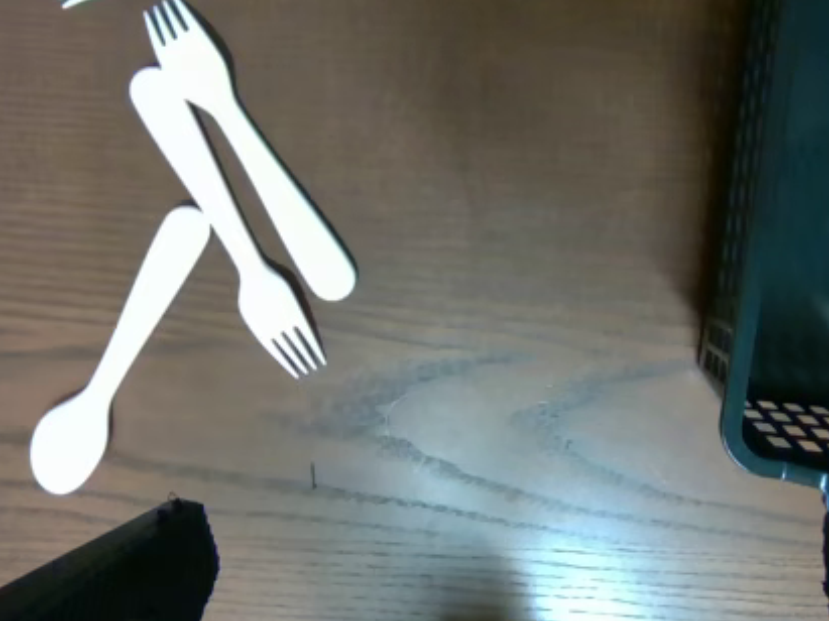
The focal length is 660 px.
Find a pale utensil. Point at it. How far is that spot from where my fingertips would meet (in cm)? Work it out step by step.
Where the fingertips would meet: pixel (503, 536), depth ≈ 9.5 cm
Pale utensil: pixel (71, 434), depth ≈ 32.2 cm
Forward = object depth - fingertip depth = 32.2 - 9.5 = 22.7 cm
Right of the fingertips ≈ -21.7 cm
Down from the fingertips ≈ 3.1 cm
Straight-line distance = √(forward² + right² + down²) = √(22.7² + (-21.7)² + 3.1²) = 31.6 cm
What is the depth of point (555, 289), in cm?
31.4
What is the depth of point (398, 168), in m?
0.309
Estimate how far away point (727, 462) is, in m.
0.322
